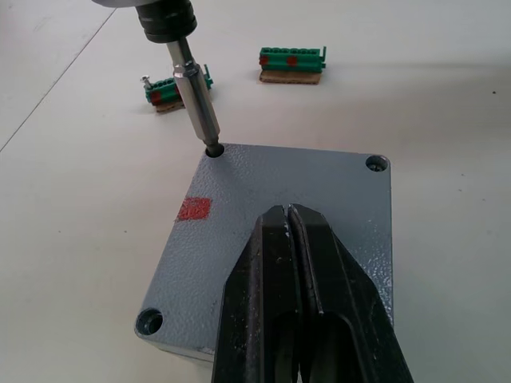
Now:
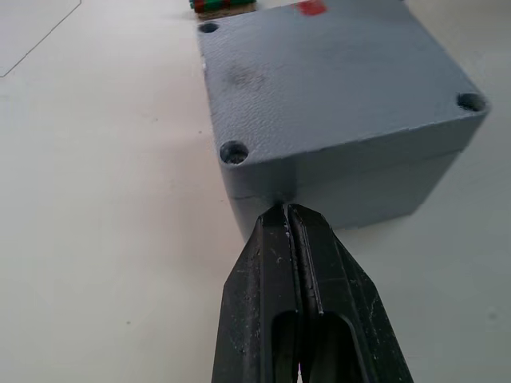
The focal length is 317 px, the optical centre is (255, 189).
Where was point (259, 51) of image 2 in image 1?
[214, 195]
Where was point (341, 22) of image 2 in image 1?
[288, 153]
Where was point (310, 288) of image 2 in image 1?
on the gripper
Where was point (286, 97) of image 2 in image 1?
hidden
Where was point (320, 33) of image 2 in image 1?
[270, 169]
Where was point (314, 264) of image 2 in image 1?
on the gripper
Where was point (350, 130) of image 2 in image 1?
hidden
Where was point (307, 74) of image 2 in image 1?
hidden
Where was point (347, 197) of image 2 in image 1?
hidden
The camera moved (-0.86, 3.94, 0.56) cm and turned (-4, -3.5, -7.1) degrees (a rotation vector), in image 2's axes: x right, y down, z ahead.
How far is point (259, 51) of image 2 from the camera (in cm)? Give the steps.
In image 1: (214, 195)
Lens distortion: small
Corrected for the turn = (214, 195) rotated by (4, 3.5, 7.1) degrees = (234, 169)
Parallax in y = 169 - 51 = 118 px
Pixels from centre = 169 - 189 = -20 px
Depth = (focal length * move down - pixels from centre * move ahead) / parallax = (317 * 3.94 - (-20) * 0.56) / 118 = (1248.98 - (-11.2)) / 118 = 1260.18 / 118 = 10.7 cm
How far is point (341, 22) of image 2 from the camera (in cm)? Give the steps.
In image 1: (288, 153)
Lens distortion: small
Corrected for the turn = (288, 153) rotated by (4, 3.5, 7.1) degrees = (314, 136)
Parallax in y = 136 - 22 = 114 px
Pixels from centre = 136 - 189 = -53 px
Depth = (focal length * move down - pixels from centre * move ahead) / parallax = (317 * 3.94 - (-53) * 0.56) / 114 = (1248.98 - (-29.68)) / 114 = 1278.66 / 114 = 11.2 cm
